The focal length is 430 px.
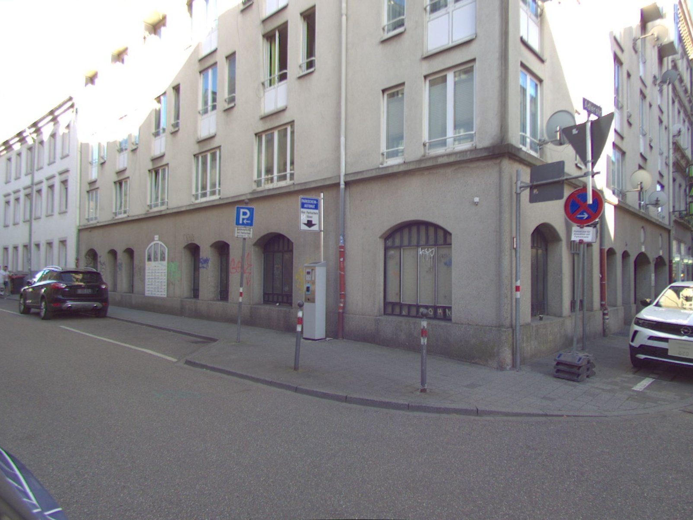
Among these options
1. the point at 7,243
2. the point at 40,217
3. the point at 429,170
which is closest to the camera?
the point at 429,170

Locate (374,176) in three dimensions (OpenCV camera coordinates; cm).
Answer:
(58, -169, 891)

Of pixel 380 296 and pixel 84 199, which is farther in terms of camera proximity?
pixel 84 199

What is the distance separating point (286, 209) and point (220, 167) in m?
3.36

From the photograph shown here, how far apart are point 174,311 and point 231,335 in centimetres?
487

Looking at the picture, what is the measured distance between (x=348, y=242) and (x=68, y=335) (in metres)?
7.47

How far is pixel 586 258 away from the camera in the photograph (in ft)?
34.8

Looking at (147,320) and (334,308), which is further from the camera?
(147,320)

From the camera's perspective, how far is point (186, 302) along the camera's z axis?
46.9ft

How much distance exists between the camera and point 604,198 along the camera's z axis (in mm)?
6449

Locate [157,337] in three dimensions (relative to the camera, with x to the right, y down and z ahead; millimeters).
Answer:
(-4788, 1899, 11102)

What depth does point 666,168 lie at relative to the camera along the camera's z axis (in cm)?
1826

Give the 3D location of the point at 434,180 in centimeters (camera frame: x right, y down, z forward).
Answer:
(164, -144, 802)

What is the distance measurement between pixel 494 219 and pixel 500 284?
1.06 metres

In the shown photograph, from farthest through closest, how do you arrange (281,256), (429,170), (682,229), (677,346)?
(682,229), (281,256), (429,170), (677,346)

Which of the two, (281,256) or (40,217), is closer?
(281,256)

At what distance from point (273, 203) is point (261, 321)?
3.04 metres

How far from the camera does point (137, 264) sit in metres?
17.0

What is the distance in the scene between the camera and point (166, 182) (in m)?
15.7

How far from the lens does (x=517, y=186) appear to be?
7.37 metres

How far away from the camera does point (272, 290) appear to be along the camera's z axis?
13280mm

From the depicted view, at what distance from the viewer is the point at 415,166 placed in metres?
8.18

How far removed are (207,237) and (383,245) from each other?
22.2ft
